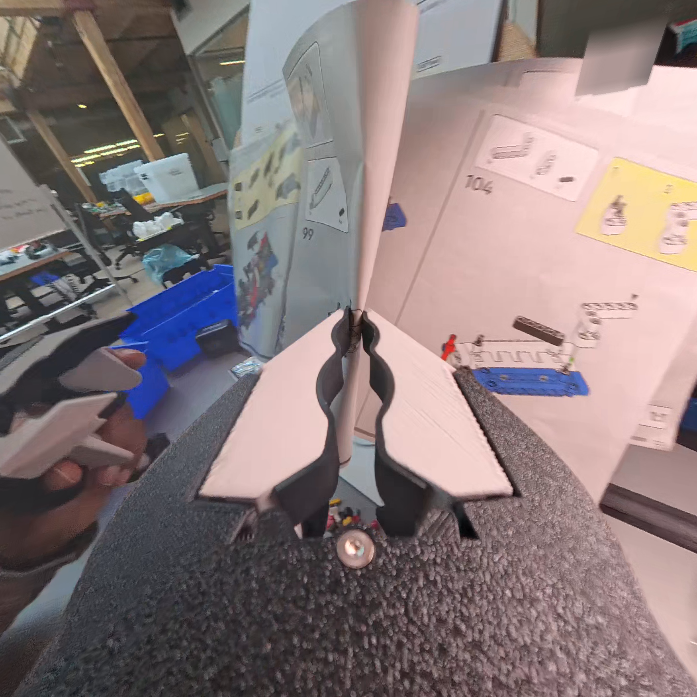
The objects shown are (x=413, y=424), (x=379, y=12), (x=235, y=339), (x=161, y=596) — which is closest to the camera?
(x=161, y=596)

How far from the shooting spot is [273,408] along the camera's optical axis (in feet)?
0.28

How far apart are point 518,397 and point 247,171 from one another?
0.31 meters

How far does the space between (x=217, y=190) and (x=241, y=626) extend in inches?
146.77

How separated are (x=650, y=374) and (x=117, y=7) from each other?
6880 mm

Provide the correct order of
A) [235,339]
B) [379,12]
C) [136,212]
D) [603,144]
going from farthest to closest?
1. [136,212]
2. [235,339]
3. [603,144]
4. [379,12]

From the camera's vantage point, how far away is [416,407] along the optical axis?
83mm

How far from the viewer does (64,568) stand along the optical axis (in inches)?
15.02

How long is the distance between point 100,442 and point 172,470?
5.96 inches

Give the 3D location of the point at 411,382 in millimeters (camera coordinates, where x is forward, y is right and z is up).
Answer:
(92, 18, -10)

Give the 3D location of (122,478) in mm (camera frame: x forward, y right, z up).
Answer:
(245, -167, -96)

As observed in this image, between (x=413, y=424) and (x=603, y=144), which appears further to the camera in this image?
(x=603, y=144)

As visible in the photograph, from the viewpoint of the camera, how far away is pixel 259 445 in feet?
0.24

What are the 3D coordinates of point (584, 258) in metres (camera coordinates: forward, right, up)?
(0.165, 0.126, 0.048)

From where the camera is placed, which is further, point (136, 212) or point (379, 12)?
point (136, 212)

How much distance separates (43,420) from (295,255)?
0.17 meters

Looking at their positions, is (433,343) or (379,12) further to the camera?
(433,343)

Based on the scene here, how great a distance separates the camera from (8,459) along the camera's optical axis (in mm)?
156

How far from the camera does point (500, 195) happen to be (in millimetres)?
170

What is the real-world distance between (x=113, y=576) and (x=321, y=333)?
0.08 metres

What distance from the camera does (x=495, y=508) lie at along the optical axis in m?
0.06

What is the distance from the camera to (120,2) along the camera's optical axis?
4235mm

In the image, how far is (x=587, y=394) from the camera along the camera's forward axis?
0.567 ft
